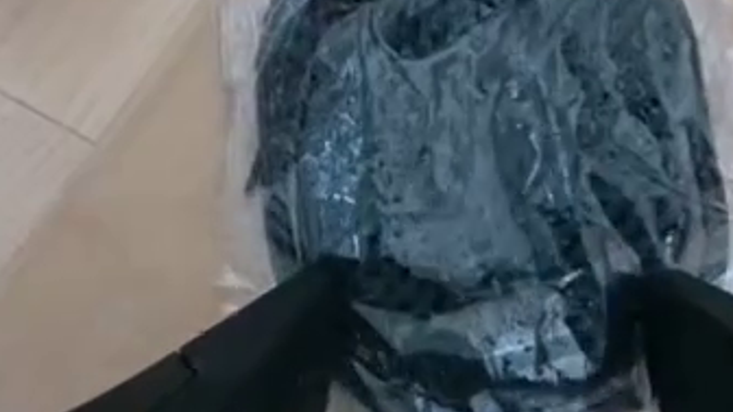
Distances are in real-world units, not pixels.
### How far is point (254, 221) from point (127, 40)?
1.5in

### What's the distance from my viewpoint to point (254, 221)?
I'd say 4.2in.

### camera to point (127, 40) longer than camera to point (620, 138)? True or false?
True

